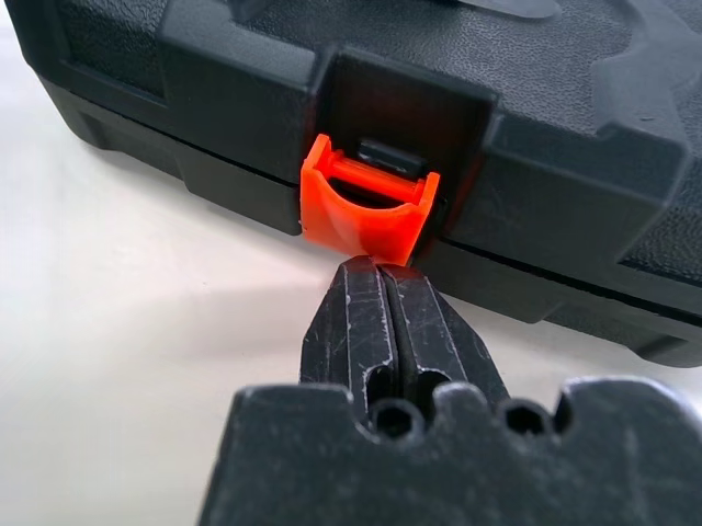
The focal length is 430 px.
What's the 3D distance the surface at (606, 231) to the surface at (630, 23)? A rough figure will do. -> Around 0.07 m.
Distance, the surface at (530, 350) to the surface at (486, 255)? A rough figure will do. -> Around 0.04 m.
How far is the surface at (225, 187) from me, looking through this camera? A rough figure will do. -> Around 0.12 m.
Range to the surface at (486, 255)? A rough figure will do. -> Around 0.10 m.
how far is it the surface at (248, 122) to the surface at (653, 47)
A rough figure will do. -> Around 0.10 m.
